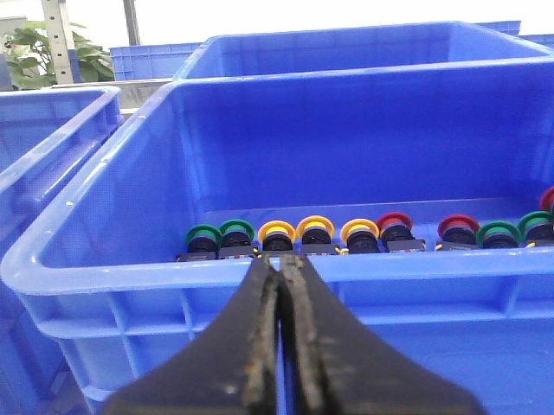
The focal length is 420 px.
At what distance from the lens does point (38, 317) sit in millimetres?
188

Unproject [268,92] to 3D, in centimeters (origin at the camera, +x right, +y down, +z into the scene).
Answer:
(-0.9, -10.0, 44.1)

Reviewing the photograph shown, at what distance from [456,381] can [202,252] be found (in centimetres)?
25.0

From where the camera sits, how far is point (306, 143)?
0.47 meters

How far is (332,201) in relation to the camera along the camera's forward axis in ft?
1.67

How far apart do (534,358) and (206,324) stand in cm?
15.4

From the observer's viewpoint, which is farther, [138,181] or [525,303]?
[138,181]

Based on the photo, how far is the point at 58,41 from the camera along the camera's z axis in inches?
47.34

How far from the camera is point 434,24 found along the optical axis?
71.5 cm

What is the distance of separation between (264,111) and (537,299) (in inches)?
12.80

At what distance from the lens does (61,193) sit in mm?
237

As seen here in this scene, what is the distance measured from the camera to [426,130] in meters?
0.47

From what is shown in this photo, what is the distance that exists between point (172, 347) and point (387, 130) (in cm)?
34.5

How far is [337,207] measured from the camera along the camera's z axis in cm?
50.4

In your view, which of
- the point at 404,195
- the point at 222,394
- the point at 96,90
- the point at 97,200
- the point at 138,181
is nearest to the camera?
the point at 222,394

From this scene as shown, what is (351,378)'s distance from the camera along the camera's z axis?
0.208 feet

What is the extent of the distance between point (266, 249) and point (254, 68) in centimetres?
44.3

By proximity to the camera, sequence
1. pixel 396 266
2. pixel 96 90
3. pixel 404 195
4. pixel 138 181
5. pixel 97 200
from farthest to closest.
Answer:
pixel 404 195 → pixel 96 90 → pixel 138 181 → pixel 97 200 → pixel 396 266

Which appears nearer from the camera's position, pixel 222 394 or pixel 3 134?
pixel 222 394

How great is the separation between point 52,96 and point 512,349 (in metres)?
0.46

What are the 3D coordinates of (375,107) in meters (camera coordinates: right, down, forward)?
(0.103, -0.086, 0.451)

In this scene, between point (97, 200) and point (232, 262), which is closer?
point (232, 262)

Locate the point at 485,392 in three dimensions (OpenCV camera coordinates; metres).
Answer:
(0.104, 0.102, 0.215)
